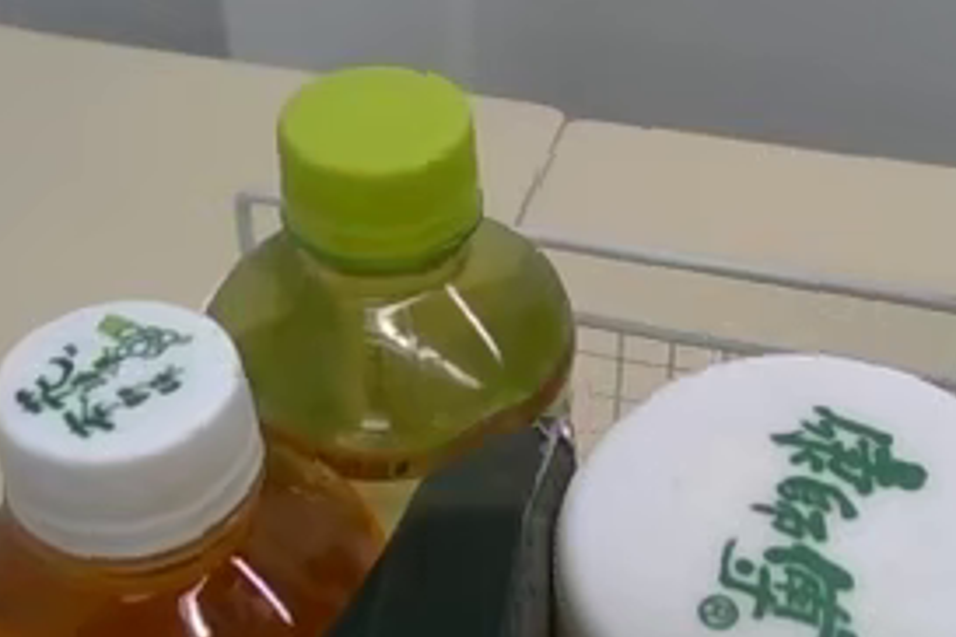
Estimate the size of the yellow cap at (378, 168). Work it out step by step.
Real size ~ 3.2 cm
Edges: (371, 67), (386, 269)
Apparent size = sqrt((386 - 371)**2 + (269 - 67)**2) = 203 px
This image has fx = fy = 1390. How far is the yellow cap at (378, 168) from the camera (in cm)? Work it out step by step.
Distance = focal length * real size / apparent size = 1390 * 3.2 / 203 = 21.9 cm
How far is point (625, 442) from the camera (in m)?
0.087
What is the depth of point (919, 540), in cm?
7.9
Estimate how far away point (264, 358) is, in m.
0.223
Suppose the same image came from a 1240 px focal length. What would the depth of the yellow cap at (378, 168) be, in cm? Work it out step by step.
Distance = focal length * real size / apparent size = 1240 * 3.2 / 203 = 19.5 cm
